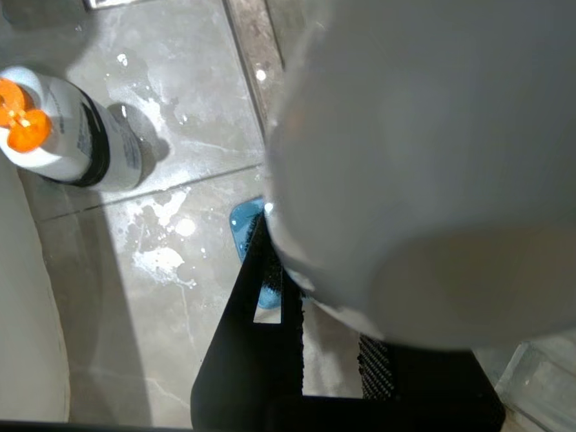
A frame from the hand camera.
The actual distance between the surface at <559, 364> and the surface at <92, 201> is close to 679 millimeters.
From the lens, the surface at <92, 201> is about 541 millimeters away.
In the real scene, the surface at <100, 389> and the surface at <46, 55> are separated by 436 millimeters, point to point.
The surface at <559, 364> sits 583 millimeters from the camera.
Of the surface at <44, 101> and the surface at <46, 55>, the more distant from the viewpoint is the surface at <46, 55>.
The surface at <100, 389> lies at roughly 539 millimeters from the camera.
